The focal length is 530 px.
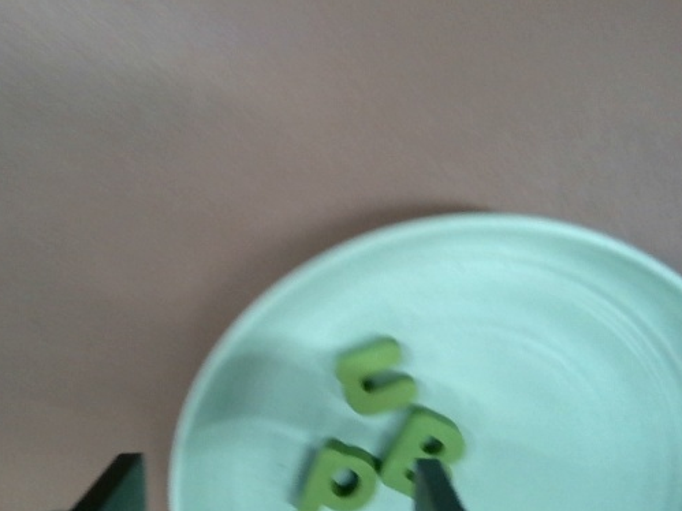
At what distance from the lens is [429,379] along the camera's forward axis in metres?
0.18

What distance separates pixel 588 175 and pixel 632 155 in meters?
0.01

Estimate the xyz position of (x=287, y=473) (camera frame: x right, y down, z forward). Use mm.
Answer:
(-20, 81, 190)

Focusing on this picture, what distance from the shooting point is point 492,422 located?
0.610ft

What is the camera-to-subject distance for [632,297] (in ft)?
0.55

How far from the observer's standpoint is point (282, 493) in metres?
0.19

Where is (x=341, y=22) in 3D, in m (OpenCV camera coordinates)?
(0.000, -0.074, 0.173)

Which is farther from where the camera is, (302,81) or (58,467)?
(58,467)

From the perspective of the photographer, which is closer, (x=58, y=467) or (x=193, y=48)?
(x=193, y=48)

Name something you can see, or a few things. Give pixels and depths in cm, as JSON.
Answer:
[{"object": "pale green plate", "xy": [582, 364], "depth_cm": 18.1}]

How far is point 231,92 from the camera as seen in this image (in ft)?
0.58

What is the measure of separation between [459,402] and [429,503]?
6.1 cm

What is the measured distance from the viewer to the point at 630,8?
0.17 metres

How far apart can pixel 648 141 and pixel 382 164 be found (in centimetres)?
8.6

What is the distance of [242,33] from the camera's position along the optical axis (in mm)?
173

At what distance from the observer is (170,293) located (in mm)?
187

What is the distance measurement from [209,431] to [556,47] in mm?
169
